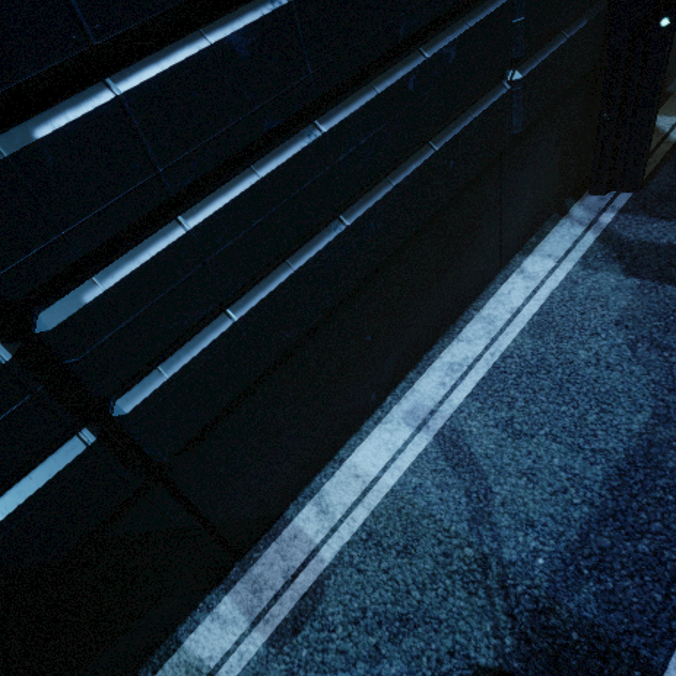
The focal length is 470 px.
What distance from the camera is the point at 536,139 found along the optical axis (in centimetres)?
739

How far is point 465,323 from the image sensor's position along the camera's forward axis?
7.56m

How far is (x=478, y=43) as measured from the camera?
5145 mm

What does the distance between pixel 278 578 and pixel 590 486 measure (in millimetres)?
3607

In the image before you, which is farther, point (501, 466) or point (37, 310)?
point (501, 466)

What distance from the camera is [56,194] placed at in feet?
8.52

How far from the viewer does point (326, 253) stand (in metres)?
4.51

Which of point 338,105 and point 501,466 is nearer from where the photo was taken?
point 338,105

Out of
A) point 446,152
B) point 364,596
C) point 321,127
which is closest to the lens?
point 321,127

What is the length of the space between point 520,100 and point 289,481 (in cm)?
560

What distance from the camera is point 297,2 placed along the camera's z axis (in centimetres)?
338

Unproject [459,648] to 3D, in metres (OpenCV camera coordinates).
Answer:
(1.12, 2.95, 4.55)

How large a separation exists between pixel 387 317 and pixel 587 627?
145 inches

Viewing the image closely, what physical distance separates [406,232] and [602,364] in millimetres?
3242

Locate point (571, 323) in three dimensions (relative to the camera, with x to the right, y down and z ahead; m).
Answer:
(3.27, -0.20, 7.09)

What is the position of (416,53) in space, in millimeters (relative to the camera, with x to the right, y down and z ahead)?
(722, -2712, 4597)

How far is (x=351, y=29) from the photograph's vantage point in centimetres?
383

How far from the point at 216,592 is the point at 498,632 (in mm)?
3042

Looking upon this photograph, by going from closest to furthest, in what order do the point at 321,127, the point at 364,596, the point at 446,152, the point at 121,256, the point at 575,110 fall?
the point at 121,256, the point at 321,127, the point at 364,596, the point at 446,152, the point at 575,110

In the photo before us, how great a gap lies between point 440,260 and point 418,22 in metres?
2.91

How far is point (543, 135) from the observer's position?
752 cm

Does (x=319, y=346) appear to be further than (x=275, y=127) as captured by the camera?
Yes

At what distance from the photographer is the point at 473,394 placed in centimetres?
657
